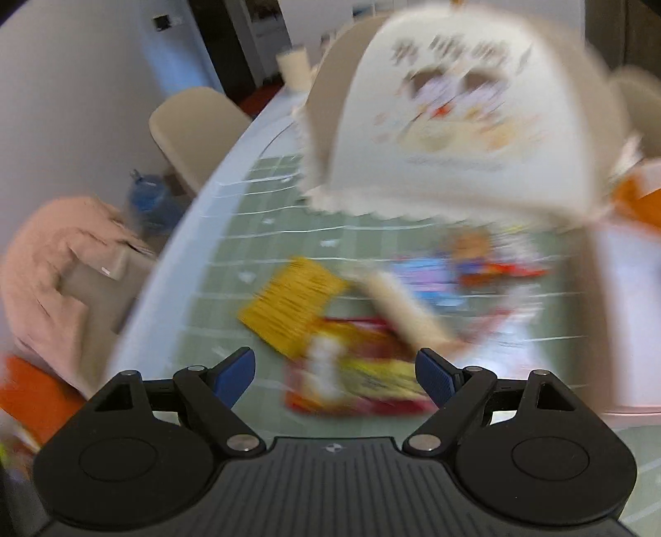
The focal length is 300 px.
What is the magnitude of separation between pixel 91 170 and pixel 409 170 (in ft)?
6.541

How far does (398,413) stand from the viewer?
0.224 meters

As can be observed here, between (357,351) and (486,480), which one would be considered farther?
(357,351)

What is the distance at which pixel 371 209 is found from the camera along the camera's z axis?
383 millimetres

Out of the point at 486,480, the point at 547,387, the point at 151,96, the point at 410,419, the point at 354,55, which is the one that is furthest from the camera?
the point at 151,96

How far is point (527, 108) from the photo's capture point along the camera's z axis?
0.263 m

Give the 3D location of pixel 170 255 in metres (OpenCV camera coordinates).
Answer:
(-0.255, -0.037, 0.432)

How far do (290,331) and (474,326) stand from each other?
6.77 inches

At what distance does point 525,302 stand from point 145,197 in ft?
6.628

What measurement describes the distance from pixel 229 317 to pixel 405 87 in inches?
13.58

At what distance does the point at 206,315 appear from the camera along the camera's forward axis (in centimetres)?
34.3

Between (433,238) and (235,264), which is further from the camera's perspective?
(235,264)

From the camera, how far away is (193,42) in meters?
2.057

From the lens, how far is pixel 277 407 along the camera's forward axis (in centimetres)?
26.0

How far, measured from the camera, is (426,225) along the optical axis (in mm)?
350

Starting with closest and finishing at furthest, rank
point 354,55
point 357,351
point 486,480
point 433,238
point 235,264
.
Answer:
point 486,480
point 357,351
point 433,238
point 235,264
point 354,55

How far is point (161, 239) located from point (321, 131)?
5.443 feet

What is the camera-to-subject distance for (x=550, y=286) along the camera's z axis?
0.870 ft

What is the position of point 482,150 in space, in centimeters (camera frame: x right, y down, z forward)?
(17.3, -14.9, 30.7)

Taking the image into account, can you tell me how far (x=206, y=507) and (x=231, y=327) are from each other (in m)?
0.302

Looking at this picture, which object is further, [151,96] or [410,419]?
[151,96]

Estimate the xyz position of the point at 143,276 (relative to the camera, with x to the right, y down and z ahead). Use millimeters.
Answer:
(-607, -7, 847)

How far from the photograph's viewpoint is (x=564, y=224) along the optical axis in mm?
292
